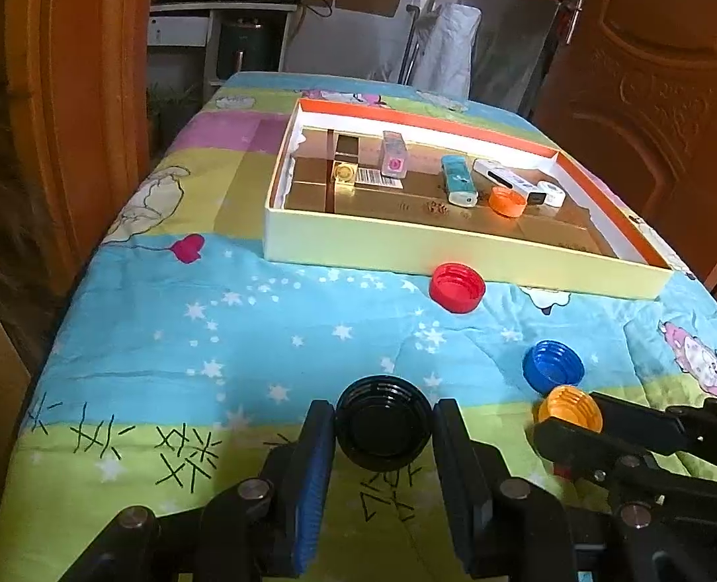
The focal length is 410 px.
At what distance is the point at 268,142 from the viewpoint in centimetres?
34.9

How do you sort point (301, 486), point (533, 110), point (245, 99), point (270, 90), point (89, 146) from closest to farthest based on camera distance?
point (301, 486)
point (89, 146)
point (245, 99)
point (270, 90)
point (533, 110)

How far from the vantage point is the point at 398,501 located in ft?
0.433

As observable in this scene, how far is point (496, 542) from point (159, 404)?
0.429 ft

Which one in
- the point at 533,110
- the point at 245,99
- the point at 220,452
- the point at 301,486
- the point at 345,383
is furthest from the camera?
the point at 533,110

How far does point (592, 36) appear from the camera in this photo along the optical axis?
81.2cm

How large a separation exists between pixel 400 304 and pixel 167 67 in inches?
79.11

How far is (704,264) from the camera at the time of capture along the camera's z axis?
20.48 inches

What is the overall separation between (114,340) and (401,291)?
148mm

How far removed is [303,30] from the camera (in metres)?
1.742

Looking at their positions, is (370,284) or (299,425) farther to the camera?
(370,284)

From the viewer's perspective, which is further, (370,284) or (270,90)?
(270,90)

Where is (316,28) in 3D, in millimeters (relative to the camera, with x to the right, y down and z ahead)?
(-234, -1339, 1748)

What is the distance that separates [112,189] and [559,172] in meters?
0.433

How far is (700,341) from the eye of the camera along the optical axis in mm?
242

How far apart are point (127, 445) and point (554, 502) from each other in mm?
139

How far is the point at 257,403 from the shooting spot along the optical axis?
0.499 feet

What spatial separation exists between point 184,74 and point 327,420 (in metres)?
2.051

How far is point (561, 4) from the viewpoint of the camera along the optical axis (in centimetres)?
90.8

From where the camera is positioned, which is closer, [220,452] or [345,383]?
[220,452]

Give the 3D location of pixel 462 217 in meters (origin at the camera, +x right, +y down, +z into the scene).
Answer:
(0.077, -0.055, 0.293)

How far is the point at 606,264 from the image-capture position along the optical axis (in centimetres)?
23.5

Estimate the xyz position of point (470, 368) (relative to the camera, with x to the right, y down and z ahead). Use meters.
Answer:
(0.054, 0.037, 0.187)
